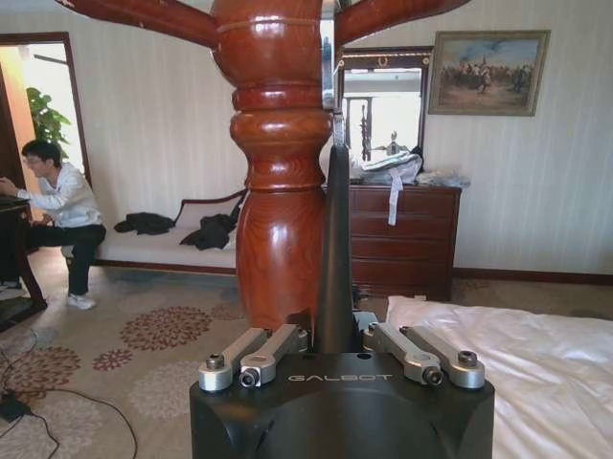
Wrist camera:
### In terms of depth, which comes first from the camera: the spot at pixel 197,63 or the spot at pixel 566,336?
The spot at pixel 566,336 is closest.

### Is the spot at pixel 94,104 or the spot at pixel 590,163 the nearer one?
The spot at pixel 590,163, I think.

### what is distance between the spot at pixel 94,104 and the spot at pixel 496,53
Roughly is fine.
About 3.5 m, straight-line.

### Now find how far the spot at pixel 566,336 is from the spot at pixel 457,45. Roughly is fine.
Best guess: 2.5 m.

